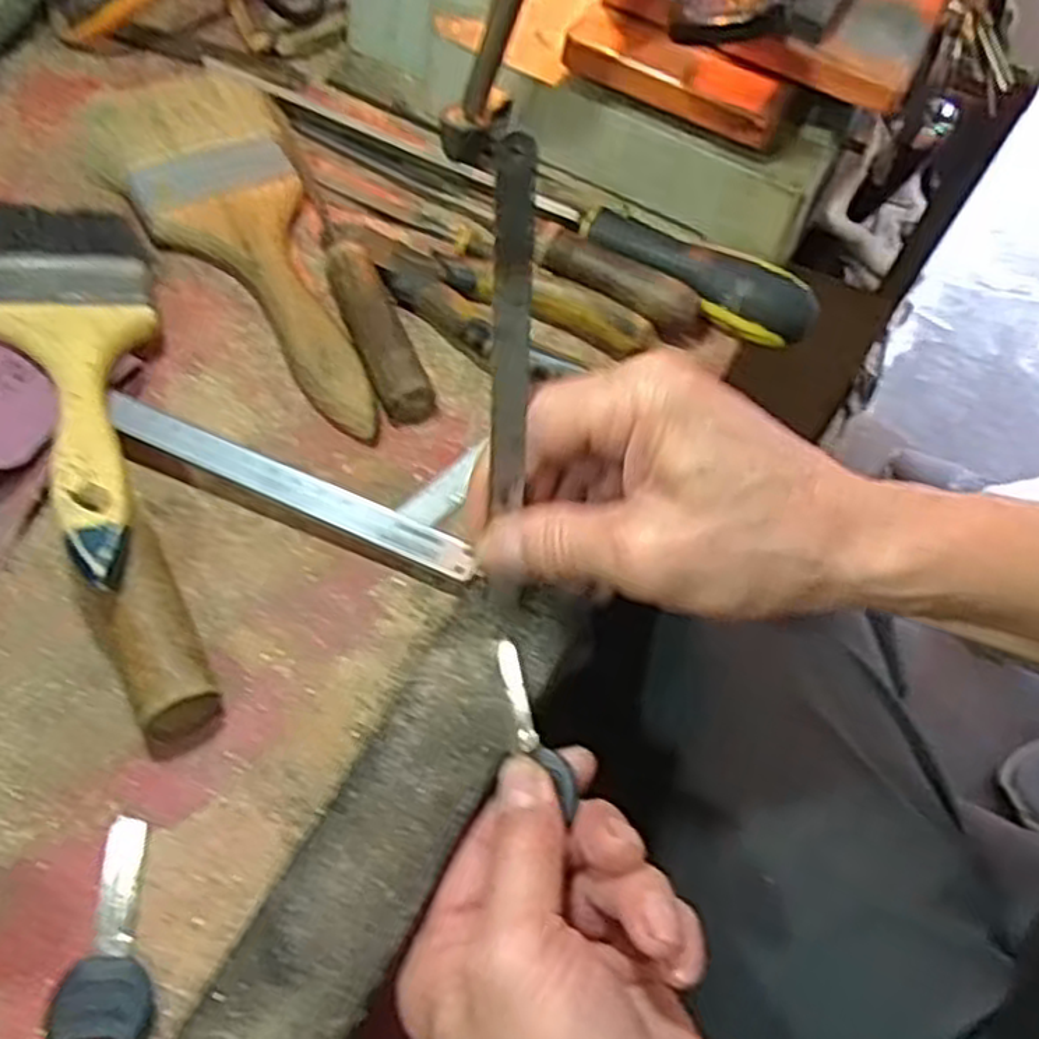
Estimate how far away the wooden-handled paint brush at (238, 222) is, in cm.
41.1
